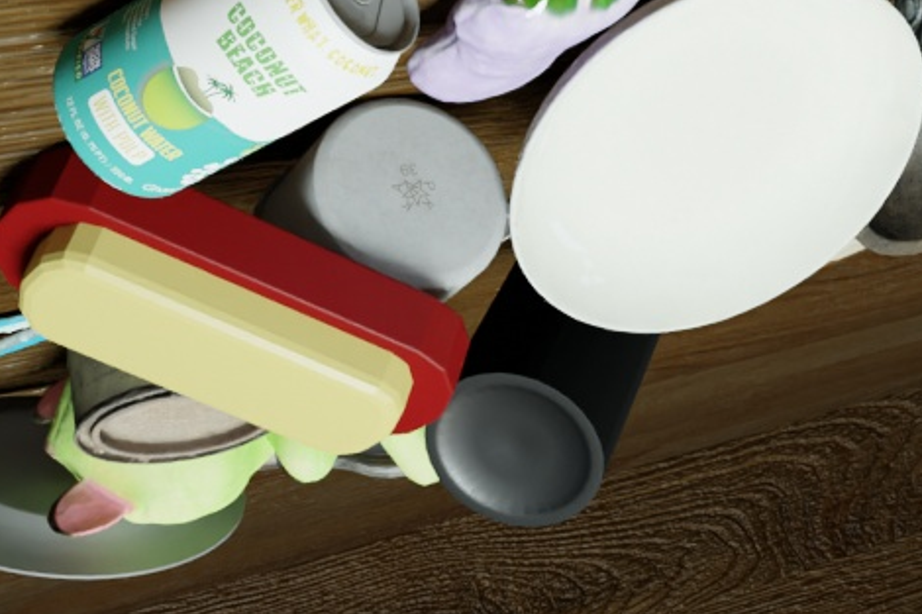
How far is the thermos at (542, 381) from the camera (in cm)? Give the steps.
Edges: (581, 322), (485, 516)
Real size parallel to the image plane ≈ 11.0 cm
Apparent size = sqrt((581 - 485)^2 + (516 - 322)^2) = 216 px
Focal length ≈ 1800 px
Depth = focal length * real size / apparent size = 1800 * 11.0 / 216 = 91.7 cm
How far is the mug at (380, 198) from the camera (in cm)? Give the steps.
Edges: (307, 150), (506, 239)
Real size parallel to the image plane ≈ 8.6 cm
Apparent size = sqrt((506 - 307)^2 + (239 - 150)^2) = 218 px
Depth = focal length * real size / apparent size = 1800 * 8.6 / 218 = 71.0 cm
